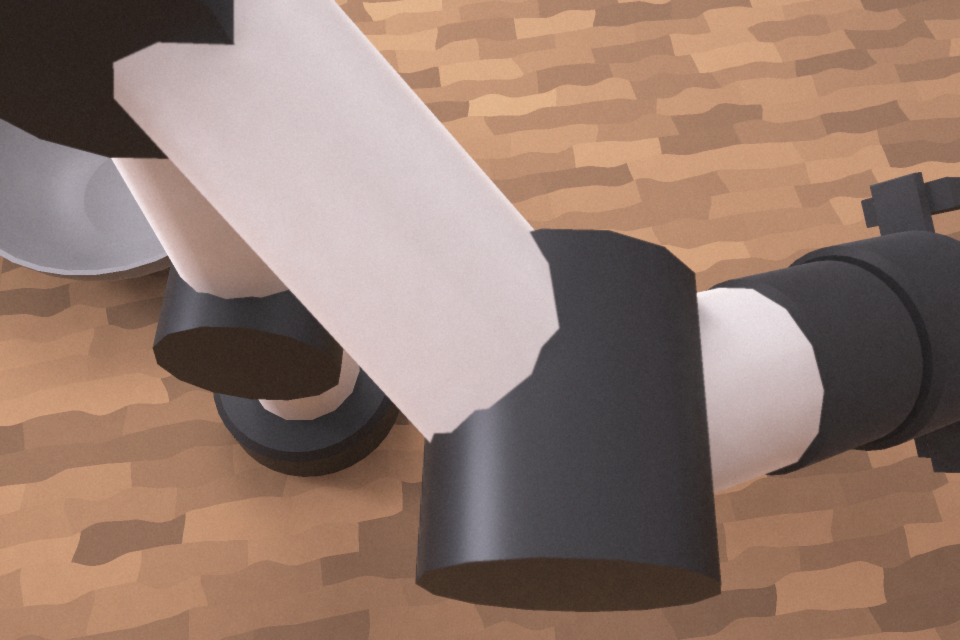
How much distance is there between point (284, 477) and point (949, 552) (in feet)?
1.172

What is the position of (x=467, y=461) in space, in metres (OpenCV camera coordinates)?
(-0.003, 0.033, 0.208)

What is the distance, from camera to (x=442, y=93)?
0.603m

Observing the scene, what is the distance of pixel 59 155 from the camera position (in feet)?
1.855

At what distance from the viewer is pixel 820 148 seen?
22.85 inches

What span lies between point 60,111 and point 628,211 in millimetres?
393

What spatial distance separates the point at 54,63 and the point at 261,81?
5.1 cm

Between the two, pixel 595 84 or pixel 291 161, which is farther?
pixel 595 84

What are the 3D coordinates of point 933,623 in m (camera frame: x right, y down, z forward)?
(0.231, 0.154, 0.447)

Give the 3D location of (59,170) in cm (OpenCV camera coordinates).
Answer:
(-27.0, -9.6, 56.3)

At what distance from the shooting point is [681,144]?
582mm

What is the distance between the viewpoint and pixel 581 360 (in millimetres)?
209

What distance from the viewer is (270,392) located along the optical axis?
391mm

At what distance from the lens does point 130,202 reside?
559 mm

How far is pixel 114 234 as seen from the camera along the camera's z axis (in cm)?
54.8

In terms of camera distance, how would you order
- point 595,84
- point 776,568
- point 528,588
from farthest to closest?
point 595,84 → point 776,568 → point 528,588

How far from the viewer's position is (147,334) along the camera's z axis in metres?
0.522

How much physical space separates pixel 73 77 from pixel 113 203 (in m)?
0.374

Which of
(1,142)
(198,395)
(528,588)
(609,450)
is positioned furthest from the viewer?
(1,142)

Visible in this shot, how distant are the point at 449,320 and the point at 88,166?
451 mm

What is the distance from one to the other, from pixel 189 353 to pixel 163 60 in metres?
0.178

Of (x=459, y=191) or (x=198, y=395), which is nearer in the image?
(x=459, y=191)
